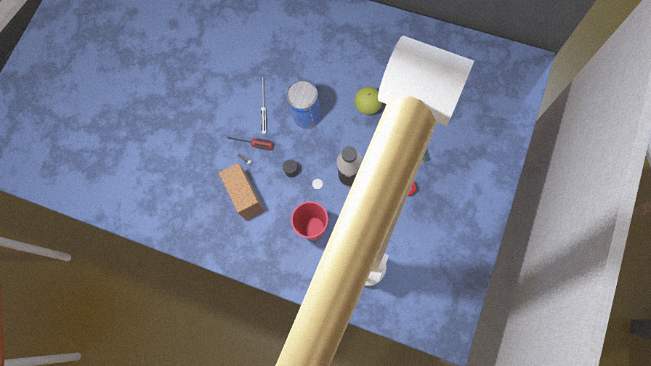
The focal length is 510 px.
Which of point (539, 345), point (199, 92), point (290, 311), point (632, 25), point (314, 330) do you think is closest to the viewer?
point (314, 330)

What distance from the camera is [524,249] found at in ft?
3.963

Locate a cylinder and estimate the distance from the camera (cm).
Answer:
(290, 168), 113.2 cm

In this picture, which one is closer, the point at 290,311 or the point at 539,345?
the point at 539,345

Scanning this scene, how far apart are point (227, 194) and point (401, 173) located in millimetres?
787

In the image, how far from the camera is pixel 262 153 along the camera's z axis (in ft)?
3.884

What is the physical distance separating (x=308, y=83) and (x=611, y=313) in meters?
1.465

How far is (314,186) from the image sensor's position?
1152 millimetres

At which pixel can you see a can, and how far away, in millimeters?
[304, 104], 1078 millimeters

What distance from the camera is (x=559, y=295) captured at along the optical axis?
0.894 metres

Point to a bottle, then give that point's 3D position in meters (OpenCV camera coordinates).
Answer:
(348, 165), at (0.046, -0.034, 1.023)

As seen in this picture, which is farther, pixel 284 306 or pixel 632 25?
pixel 284 306

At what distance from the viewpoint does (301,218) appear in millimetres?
1102

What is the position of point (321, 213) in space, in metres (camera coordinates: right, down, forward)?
(-0.008, 0.065, 1.079)

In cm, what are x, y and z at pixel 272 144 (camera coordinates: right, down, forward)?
(-12.1, -8.9, 117.2)

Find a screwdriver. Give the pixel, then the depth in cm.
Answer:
[259,143], 116.9 cm

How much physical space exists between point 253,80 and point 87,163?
43.7 cm

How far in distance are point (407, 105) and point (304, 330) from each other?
8.42 inches

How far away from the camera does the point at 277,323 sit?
189.1cm

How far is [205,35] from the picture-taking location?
127.8 cm

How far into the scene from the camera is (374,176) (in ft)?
1.415
